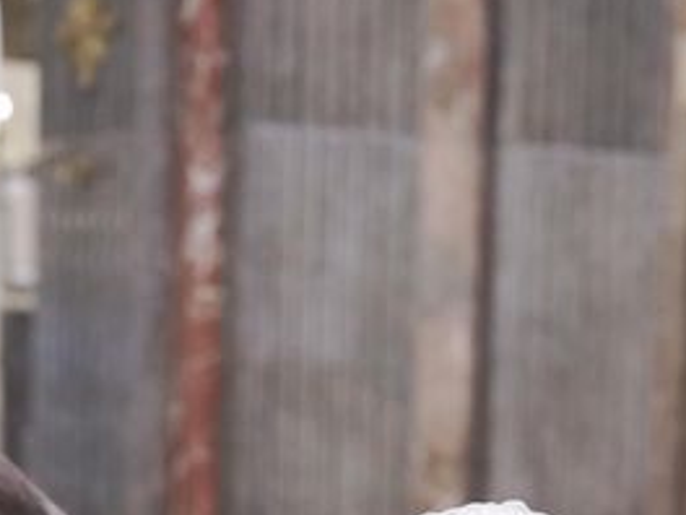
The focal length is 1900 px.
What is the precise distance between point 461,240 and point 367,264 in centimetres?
43

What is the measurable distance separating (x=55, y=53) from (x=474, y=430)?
1.93 metres

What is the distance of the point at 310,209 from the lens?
6199 mm

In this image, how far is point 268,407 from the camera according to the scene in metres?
6.11

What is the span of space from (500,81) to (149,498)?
1.86 metres

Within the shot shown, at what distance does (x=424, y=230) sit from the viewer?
6.51 meters

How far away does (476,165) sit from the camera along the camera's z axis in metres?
6.59

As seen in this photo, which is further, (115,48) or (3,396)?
(3,396)

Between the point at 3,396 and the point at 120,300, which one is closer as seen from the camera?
the point at 120,300

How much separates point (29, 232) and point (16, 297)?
15.7ft

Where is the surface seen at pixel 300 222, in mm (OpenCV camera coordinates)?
(-139, -113, 6177)

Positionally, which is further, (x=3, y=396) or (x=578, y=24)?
(x=3, y=396)

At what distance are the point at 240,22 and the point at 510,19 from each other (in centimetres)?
99

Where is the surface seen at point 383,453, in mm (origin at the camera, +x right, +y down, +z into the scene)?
(133, 645, 6250)

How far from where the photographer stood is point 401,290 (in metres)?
6.33

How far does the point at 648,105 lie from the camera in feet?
22.4

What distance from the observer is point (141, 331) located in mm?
6099

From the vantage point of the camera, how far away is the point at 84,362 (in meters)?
6.28

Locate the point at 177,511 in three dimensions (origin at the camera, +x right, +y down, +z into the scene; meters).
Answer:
(-0.53, 0.82, 6.07)

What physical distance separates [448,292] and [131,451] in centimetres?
124

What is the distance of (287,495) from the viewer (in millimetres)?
6111
